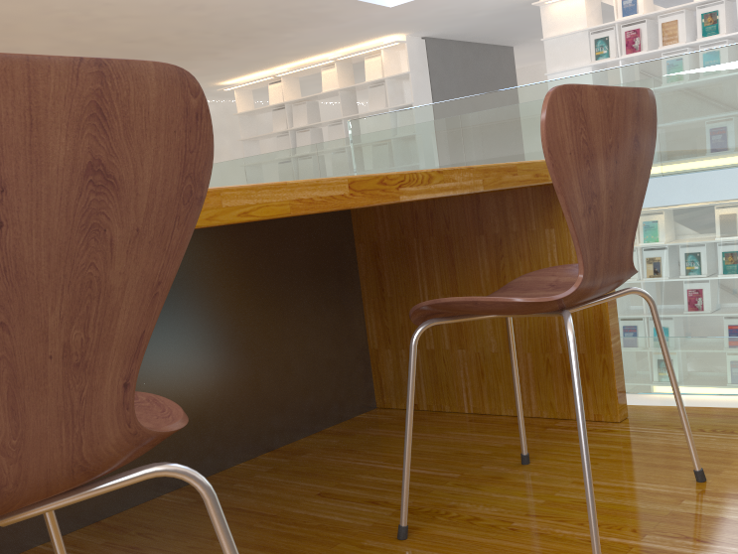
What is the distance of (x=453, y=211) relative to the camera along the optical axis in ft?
7.16

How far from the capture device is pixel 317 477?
1883 mm

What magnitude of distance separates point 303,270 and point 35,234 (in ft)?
5.36

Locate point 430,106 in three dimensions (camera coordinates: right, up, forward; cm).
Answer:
(16, 44, 230)

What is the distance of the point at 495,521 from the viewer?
4.88ft

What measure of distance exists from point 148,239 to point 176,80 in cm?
13

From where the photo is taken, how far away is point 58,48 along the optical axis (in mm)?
8788

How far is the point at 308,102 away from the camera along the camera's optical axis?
424 inches

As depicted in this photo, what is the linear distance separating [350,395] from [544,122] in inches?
51.8

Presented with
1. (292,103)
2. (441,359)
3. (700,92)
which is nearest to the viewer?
(700,92)

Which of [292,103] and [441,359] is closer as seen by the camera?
[441,359]

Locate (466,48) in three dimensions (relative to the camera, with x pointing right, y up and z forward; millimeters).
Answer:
(1153, 2704, 10413)

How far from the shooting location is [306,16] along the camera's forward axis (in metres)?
8.25

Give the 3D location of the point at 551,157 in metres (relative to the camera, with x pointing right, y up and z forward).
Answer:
(0.25, 0.17, 1.21)

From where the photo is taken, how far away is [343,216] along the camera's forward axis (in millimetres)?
2379

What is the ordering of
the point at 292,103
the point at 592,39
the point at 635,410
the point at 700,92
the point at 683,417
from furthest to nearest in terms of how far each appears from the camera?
the point at 292,103
the point at 592,39
the point at 635,410
the point at 700,92
the point at 683,417

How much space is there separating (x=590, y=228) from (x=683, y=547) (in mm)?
493

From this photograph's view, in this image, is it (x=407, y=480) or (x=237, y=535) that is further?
(x=237, y=535)

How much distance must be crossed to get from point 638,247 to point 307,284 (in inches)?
32.4

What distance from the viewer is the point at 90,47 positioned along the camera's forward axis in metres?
8.83

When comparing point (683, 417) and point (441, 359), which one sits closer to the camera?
point (683, 417)

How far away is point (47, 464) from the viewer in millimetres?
660

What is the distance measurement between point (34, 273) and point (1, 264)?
3 cm
